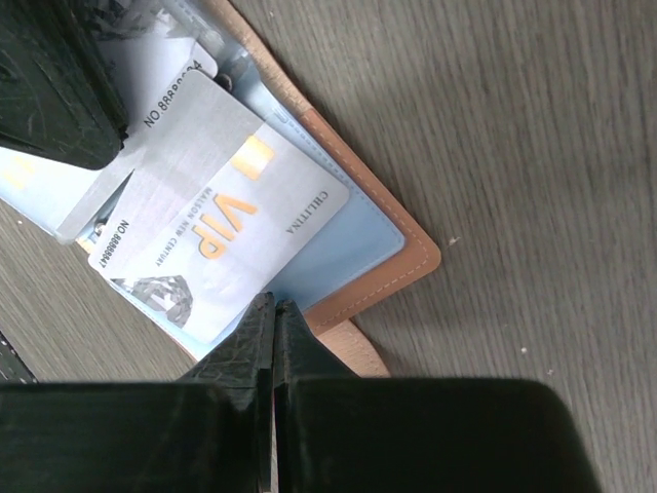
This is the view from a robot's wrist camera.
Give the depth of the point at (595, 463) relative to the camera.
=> roughly 0.16 metres
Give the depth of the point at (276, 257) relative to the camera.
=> roughly 0.14 metres
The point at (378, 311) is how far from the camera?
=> roughly 0.15 metres
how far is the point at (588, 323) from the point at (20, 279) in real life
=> roughly 0.22 metres
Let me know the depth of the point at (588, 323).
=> roughly 0.14 metres
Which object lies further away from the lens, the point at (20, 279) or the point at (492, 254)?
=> the point at (20, 279)
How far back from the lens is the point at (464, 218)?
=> roughly 0.13 metres
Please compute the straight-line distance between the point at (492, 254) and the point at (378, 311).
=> roughly 0.04 metres
